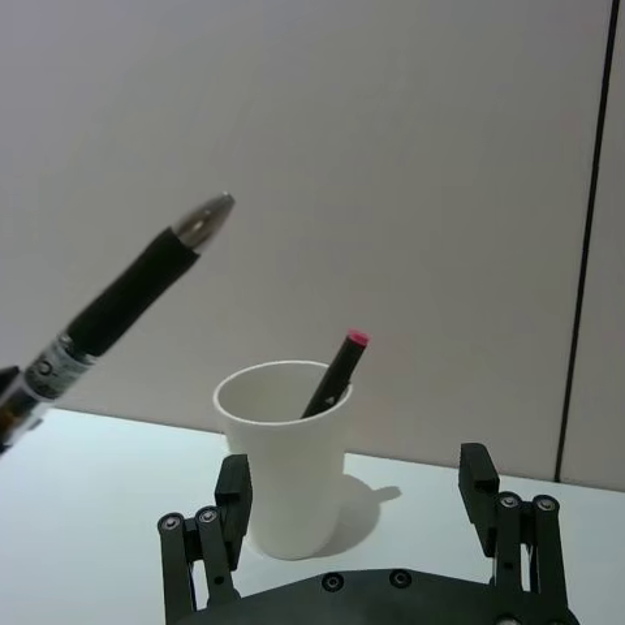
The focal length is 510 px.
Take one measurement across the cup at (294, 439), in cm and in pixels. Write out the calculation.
Physical span ≈ 13.1 cm
Edge pixels: (274, 362), (324, 546)
Apparent span = √((324 − 274)² + (546 − 362)²) = 191 px
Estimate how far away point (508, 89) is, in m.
0.327
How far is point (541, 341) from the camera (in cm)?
37.3
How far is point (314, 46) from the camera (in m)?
0.353
